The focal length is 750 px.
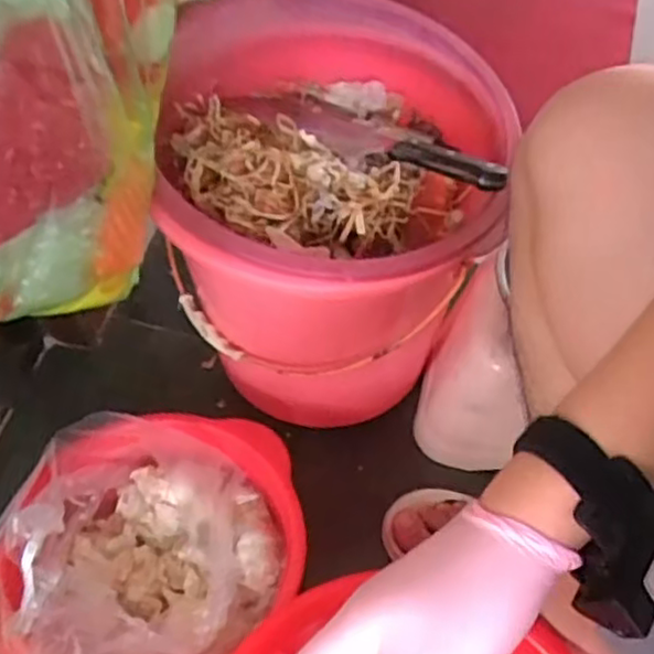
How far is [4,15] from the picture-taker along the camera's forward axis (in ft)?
1.180

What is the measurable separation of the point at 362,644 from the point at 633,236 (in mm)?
254

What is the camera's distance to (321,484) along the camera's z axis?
2.763 feet

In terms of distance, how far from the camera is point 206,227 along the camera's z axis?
580mm

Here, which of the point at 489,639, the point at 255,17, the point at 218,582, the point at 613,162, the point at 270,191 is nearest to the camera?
the point at 489,639

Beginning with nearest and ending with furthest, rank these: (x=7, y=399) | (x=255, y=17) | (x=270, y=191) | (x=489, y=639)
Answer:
(x=489, y=639) < (x=270, y=191) < (x=255, y=17) < (x=7, y=399)

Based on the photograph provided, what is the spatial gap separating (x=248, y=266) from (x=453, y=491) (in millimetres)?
395

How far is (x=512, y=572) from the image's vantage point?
297 millimetres

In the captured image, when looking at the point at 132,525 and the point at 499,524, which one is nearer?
the point at 499,524

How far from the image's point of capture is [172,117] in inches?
28.56

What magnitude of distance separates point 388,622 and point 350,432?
0.553m

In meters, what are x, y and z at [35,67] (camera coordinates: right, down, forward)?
(-0.140, -0.123, 0.386)

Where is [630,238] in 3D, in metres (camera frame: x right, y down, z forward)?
(0.163, -0.047, 0.402)

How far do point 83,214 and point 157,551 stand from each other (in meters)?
0.436

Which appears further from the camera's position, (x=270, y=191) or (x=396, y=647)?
(x=270, y=191)

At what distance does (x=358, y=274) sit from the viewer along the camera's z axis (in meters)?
0.576

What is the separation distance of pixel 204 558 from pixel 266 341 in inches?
8.62

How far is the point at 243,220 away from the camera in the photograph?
62.3 cm

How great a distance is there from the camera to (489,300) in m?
0.729

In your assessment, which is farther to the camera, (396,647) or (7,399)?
(7,399)

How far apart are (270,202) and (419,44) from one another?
0.262m

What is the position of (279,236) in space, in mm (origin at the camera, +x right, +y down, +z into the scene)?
(-37, -71, 618)

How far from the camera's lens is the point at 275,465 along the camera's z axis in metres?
0.721
